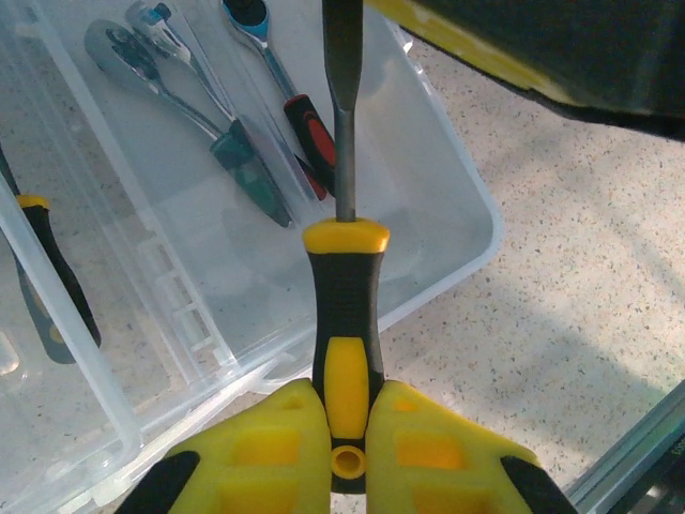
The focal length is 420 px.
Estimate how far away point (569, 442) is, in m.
0.290
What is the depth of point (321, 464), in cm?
6.0
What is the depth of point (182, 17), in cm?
25.3
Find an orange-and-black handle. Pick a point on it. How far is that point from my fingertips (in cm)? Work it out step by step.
Where the fingertips would meet: at (348, 409), depth ~ 9.3 cm
Orange-and-black handle: at (346, 252), depth ~ 8.1 cm
Ahead = object depth - fingertip depth = 8.1 - 9.3 = -1.2 cm
Right of the fingertips ~ -0.1 cm
Down from the fingertips ~ -3.5 cm
Total distance = sqrt(ahead**2 + right**2 + down**2) = sqrt((-1.2)**2 + (-0.1)**2 + (-3.5)**2) = 3.7 cm
